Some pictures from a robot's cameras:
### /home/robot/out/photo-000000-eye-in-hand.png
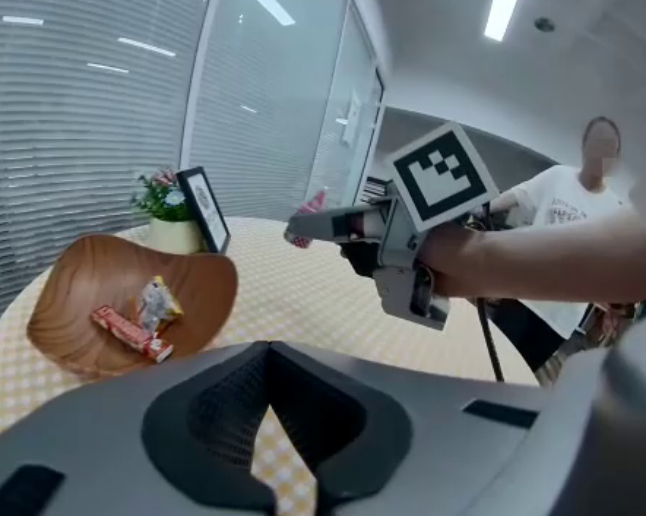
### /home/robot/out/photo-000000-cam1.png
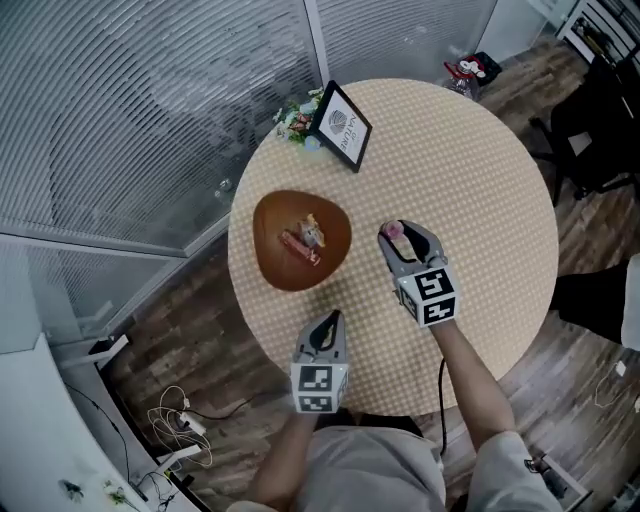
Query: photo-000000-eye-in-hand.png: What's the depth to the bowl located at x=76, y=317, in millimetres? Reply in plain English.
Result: Measured from the camera, the bowl located at x=76, y=317 is 155 mm away.
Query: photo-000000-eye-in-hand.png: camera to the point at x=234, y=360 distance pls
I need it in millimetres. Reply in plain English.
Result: The camera sees the point at x=234, y=360 at a depth of 83 mm.
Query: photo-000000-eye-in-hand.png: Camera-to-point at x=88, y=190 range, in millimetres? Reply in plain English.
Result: The distance between the lens and the point at x=88, y=190 is 357 mm.
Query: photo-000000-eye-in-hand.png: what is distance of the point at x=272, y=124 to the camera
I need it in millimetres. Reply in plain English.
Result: The point at x=272, y=124 appears at a camera distance of 946 mm.
